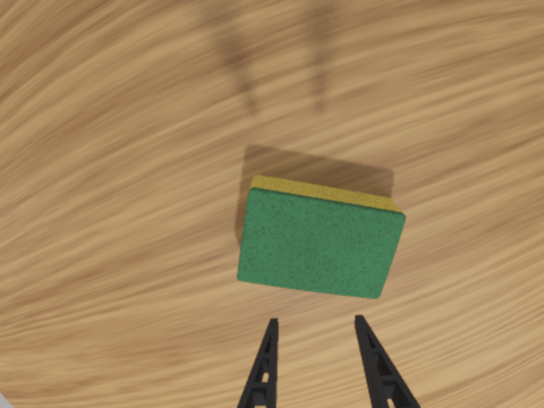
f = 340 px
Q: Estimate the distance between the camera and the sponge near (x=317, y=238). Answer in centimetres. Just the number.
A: 24.2
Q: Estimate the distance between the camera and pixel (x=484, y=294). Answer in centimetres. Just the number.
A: 30.3
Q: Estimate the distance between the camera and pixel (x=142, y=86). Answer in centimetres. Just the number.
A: 24.8
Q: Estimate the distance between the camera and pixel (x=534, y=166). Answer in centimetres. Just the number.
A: 25.6
